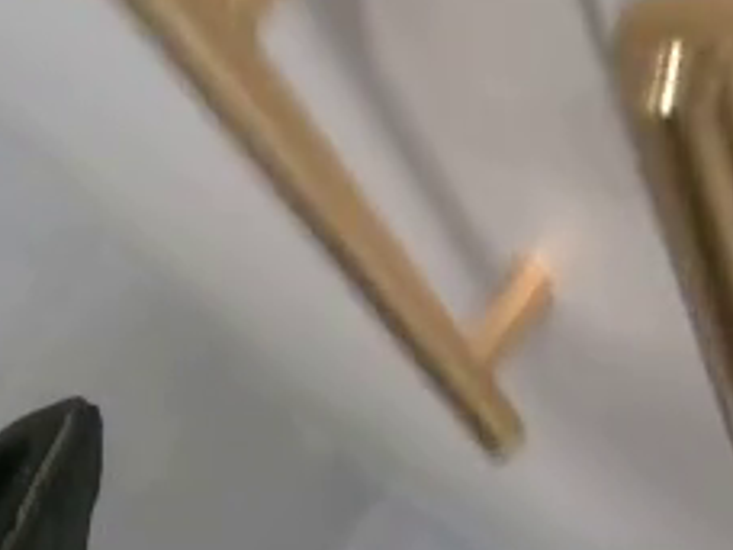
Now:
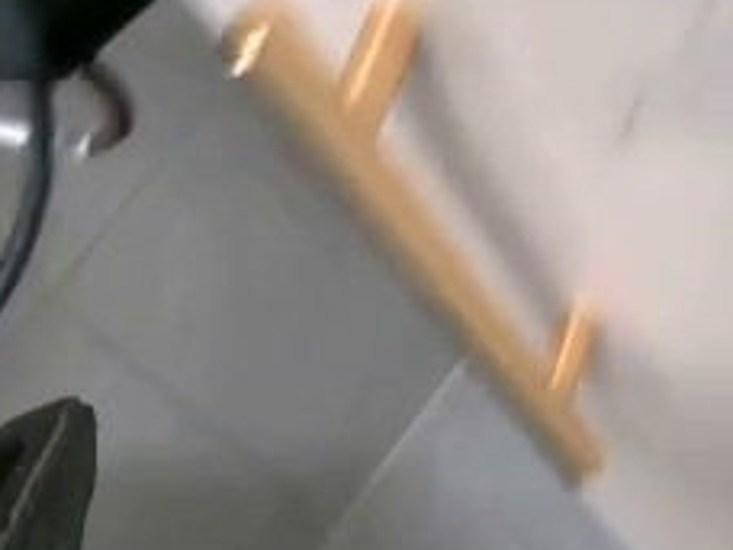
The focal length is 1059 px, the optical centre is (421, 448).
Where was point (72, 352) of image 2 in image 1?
out of view
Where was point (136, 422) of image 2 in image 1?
out of view
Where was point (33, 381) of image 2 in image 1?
out of view
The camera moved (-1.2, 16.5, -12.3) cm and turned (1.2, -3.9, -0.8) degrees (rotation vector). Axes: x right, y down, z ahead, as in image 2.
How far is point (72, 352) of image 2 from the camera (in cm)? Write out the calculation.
In image 1: out of view, so can't triangulate
Depth ~ 74.8 cm
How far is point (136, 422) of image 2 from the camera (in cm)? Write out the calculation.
In image 1: out of view, so can't triangulate
Depth ~ 80.9 cm
